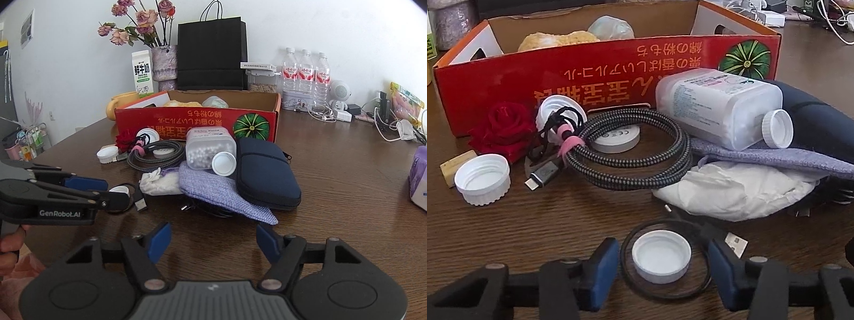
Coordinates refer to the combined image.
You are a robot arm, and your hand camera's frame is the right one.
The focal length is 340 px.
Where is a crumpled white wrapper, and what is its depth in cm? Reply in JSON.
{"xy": [733, 191], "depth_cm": 19.0}
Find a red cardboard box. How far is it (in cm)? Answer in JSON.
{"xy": [613, 76], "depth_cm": 28.2}
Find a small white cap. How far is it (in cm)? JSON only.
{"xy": [662, 260], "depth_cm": 15.9}
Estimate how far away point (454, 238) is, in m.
0.18
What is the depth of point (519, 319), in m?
0.14
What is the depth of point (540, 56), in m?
0.25
